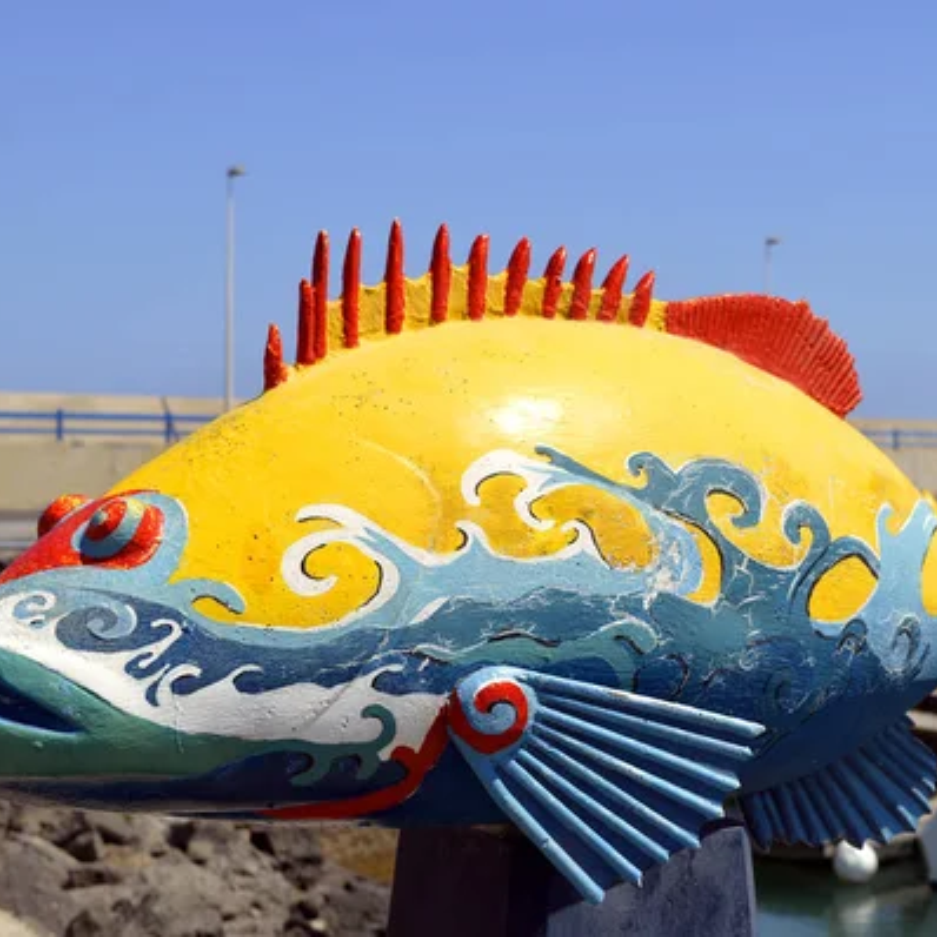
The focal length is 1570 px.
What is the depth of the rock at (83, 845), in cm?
841.4
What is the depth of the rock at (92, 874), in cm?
773.8
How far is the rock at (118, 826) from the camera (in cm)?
886.7
